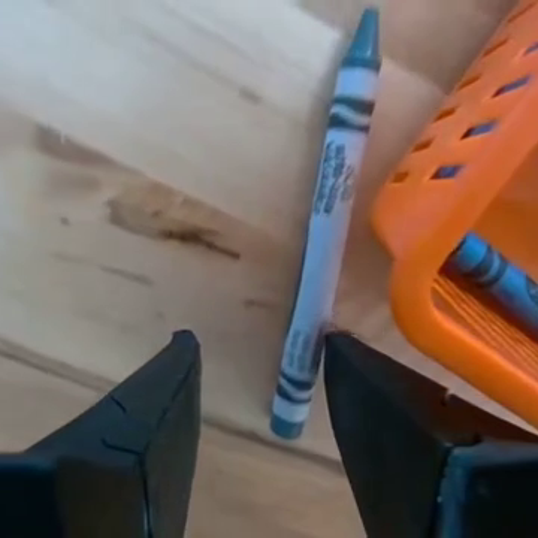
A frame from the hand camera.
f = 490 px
**Question:** Check whether the blue crayon lies right of the TCP.
**Answer:** Yes

**Question:** How far ahead of the fingertips, in the direction they point, is the orange tray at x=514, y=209? A rough figure will do.
**Answer:** 1 centimetre

**Question:** Tell me the sideways distance I'd have to cover to line up with the orange tray. A rough figure will do.
**Answer:** 5 centimetres right

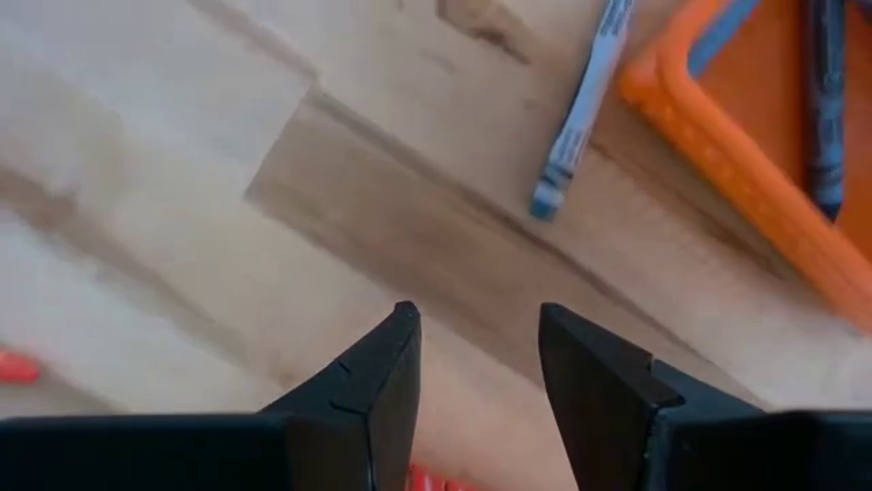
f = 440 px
**Question:** Check whether the blue crayon at x=583, y=111 lies right of the TCP.
**Answer:** Yes

**Question:** How far ahead of the fingertips, in the direction they point, is the blue crayon at x=583, y=111? A rough figure will do.
**Answer:** 3 centimetres

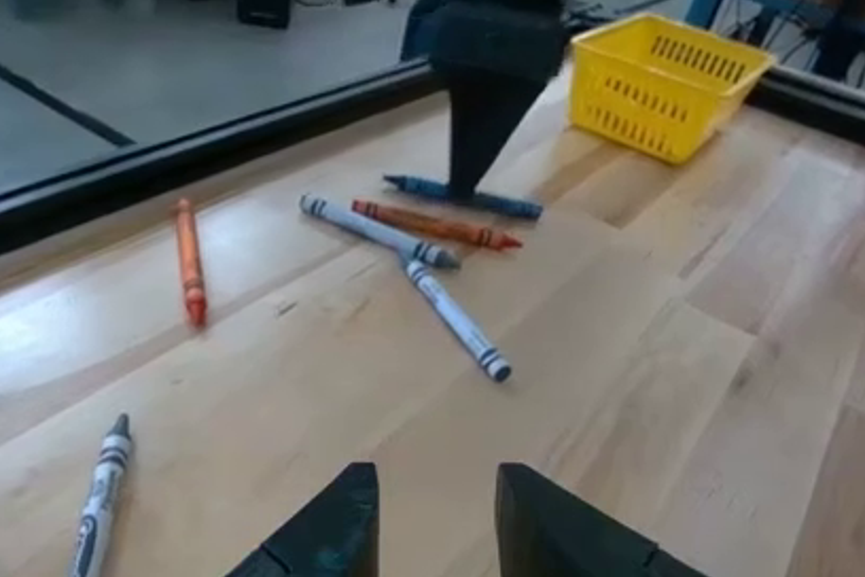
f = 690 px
**Question:** Check whether the blue crayon at x=467, y=198 lies right of the TCP.
**Answer:** Yes

**Question:** How far ahead of the fingertips, in the direction they point, is the blue crayon at x=467, y=198? A rough figure will do.
**Answer:** 30 centimetres

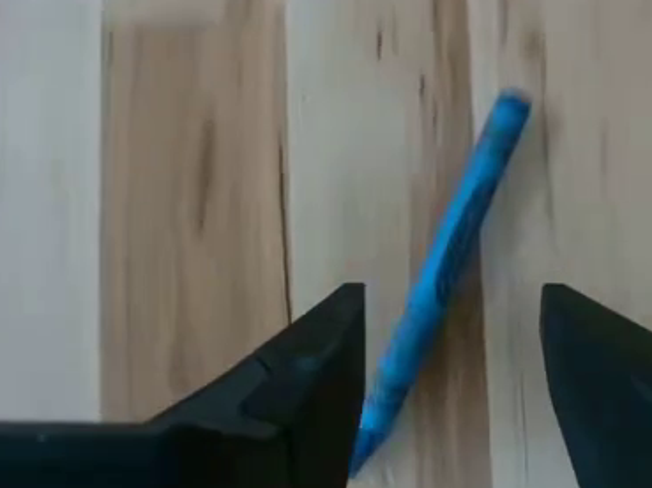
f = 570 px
**Question:** How far ahead of the fingertips, in the direction they point, is the blue crayon? A rough figure will do.
**Answer:** 2 centimetres

